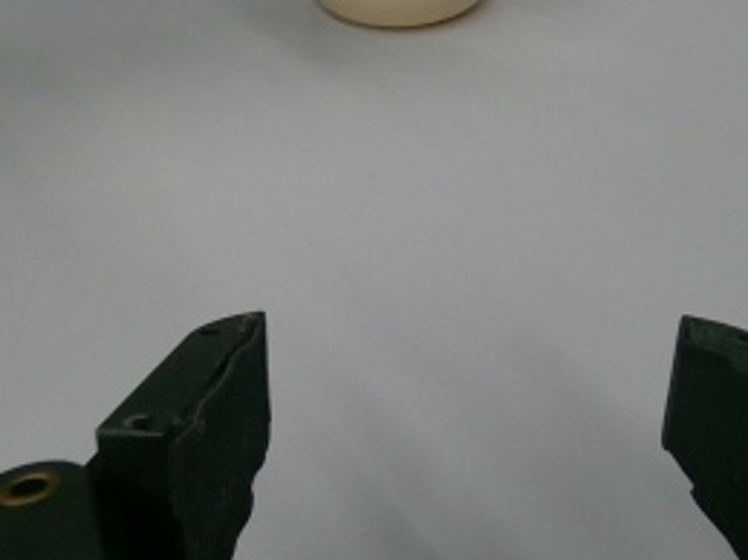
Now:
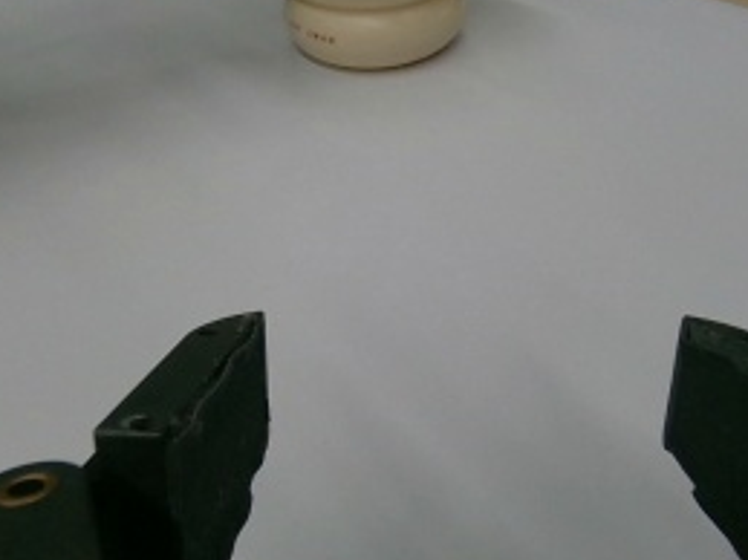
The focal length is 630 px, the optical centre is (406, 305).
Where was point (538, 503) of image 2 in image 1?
[574, 489]
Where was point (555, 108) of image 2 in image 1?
[590, 73]
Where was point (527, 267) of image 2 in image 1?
[560, 239]
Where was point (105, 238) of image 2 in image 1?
[117, 199]
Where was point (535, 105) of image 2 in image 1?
[568, 69]
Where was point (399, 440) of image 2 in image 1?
[428, 418]
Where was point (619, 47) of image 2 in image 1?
[657, 10]
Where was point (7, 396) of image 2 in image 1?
[16, 363]
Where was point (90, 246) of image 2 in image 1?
[102, 208]
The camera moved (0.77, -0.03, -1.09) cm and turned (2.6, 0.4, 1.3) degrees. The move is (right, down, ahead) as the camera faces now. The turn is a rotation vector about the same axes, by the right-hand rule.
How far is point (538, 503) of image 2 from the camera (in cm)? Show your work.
Same point in image 1: (574, 489)
Lens distortion: small
Corrected for the turn = (574, 489) rotated by (-2.6, -0.4, -1.3) degrees = (576, 516)
Parallax in x = 576 − 538 = 38 px
Pixels from centre = 576 − 406 = 170 px
Depth = (focal length × move right − pixels from centre × move ahead) ÷ parallax = (630 × 0.77 − 170 × (-1.09)) ÷ 38 = (485.1 − (-185.3)) ÷ 38 = 670.4 ÷ 38 = 17.6 cm
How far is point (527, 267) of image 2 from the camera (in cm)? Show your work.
Same point in image 1: (560, 239)
Lens distortion: small
Corrected for the turn = (560, 239) rotated by (-2.6, -0.4, -1.3) degrees = (554, 264)
Parallax in x = 554 − 527 = 27 px
Pixels from centre = 554 − 406 = 148 px
Depth = (focal length × move right − pixels from centre × move ahead) ÷ parallax = (630 × 0.77 − 148 × (-1.09)) ÷ 27 = (485.1 − (-161.32)) ÷ 27 = 646.42 ÷ 27 = 23.9 cm
